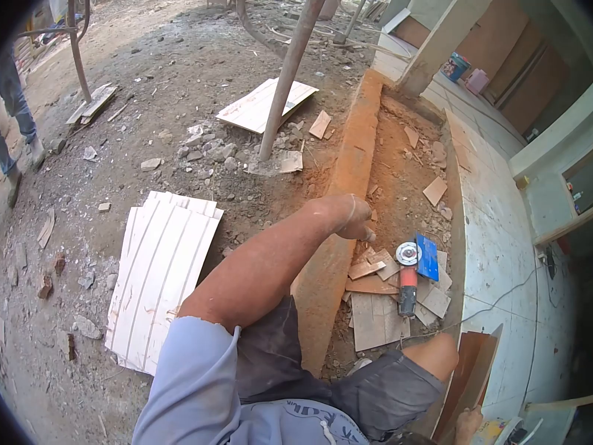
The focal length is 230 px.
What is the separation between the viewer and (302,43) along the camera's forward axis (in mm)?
438

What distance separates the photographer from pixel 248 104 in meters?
0.931

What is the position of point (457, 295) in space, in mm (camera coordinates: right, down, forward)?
(660, 300, 731)

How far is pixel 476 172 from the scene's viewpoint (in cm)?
107.6

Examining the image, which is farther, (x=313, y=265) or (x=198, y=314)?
(x=313, y=265)

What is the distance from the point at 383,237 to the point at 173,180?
2.798 ft

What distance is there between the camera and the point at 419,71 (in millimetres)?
1089

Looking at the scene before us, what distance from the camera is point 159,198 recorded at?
63.3cm

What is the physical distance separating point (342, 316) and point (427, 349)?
0.349 metres

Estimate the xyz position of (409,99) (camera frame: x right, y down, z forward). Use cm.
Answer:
(77.2, -86.8, 127.7)

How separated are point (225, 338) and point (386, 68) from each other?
2.209 m

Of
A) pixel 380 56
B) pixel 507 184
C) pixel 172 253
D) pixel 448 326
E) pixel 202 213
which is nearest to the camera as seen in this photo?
pixel 172 253

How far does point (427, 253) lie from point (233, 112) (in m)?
0.991

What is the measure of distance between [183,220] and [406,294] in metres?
0.742

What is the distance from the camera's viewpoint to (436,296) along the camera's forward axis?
76.8cm

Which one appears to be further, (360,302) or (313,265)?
(360,302)

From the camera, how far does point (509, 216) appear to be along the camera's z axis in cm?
102.9

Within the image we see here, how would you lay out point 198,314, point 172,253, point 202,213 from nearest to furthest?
1. point 198,314
2. point 172,253
3. point 202,213

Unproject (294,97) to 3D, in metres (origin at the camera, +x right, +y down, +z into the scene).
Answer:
(-0.016, -0.617, 1.010)

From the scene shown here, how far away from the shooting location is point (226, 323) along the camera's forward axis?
0.770ft

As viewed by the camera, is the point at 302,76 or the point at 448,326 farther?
the point at 302,76

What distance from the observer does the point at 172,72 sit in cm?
106.7

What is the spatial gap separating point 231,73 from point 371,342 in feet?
5.191
